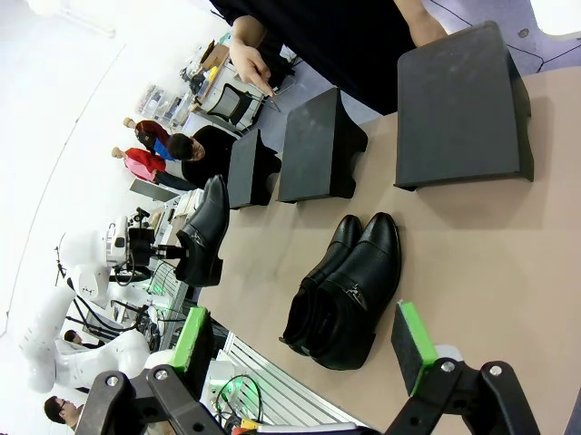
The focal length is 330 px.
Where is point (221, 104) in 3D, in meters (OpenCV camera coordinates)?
(-0.902, -1.531, 3.982)

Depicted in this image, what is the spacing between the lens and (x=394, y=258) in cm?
50.8

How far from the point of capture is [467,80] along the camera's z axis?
40.1 cm

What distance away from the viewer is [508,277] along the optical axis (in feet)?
1.161

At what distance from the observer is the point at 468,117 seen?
39.9 centimetres

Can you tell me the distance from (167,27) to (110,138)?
1.982 meters

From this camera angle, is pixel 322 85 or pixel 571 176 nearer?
pixel 571 176

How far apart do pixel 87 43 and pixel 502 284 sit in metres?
5.621

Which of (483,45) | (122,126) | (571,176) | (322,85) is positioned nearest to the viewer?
(571,176)

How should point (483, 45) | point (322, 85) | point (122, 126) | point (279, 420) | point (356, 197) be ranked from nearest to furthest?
point (483, 45)
point (356, 197)
point (279, 420)
point (322, 85)
point (122, 126)

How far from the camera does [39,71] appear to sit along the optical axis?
3437mm

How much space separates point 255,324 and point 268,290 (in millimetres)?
95

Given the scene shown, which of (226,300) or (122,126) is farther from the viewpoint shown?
(122,126)

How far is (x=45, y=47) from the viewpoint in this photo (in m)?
3.414

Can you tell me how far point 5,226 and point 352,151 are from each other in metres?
4.957

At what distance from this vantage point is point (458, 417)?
0.327 meters

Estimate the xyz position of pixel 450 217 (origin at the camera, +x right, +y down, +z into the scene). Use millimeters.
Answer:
(244, -9, 466)

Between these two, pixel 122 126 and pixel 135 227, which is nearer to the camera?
pixel 135 227

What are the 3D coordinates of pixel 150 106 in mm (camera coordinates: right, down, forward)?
(-2279, -1899, 4765)

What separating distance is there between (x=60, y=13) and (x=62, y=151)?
7.280 ft

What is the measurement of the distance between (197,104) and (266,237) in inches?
156.65

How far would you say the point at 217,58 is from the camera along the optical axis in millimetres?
4221

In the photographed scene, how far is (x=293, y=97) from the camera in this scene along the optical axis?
11.847 feet
